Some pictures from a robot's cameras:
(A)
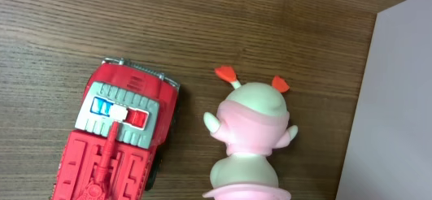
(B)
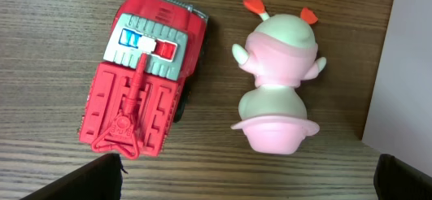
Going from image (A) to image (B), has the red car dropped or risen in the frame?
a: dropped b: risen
b

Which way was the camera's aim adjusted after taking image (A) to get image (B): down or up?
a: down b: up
a

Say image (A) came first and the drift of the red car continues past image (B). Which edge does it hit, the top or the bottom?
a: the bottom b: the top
b

